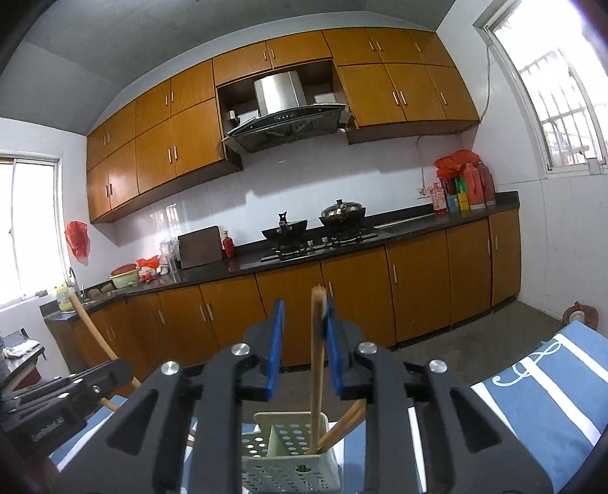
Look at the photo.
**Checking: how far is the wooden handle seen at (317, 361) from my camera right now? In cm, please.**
11.2 centimetres.

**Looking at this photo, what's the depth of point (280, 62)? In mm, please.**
1316 millimetres.

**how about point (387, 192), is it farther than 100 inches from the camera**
No.

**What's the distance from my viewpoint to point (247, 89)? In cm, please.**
151.2 centimetres.

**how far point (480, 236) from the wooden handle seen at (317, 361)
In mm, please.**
1586 millimetres.

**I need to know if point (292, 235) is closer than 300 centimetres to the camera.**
Yes.

